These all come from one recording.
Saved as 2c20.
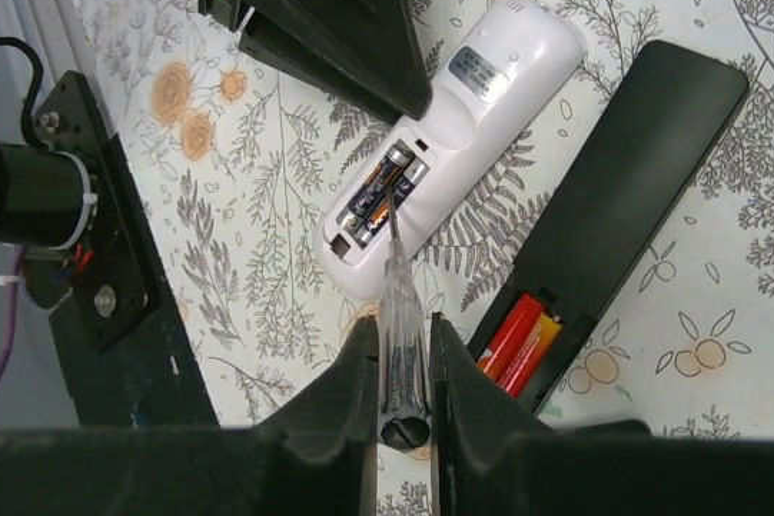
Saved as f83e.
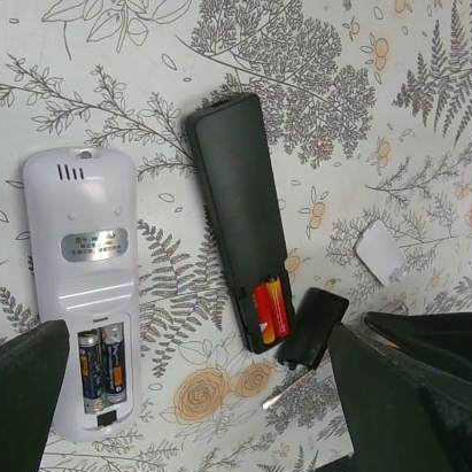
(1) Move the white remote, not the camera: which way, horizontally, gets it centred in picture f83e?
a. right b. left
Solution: a.
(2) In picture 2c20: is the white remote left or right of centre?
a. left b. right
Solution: b.
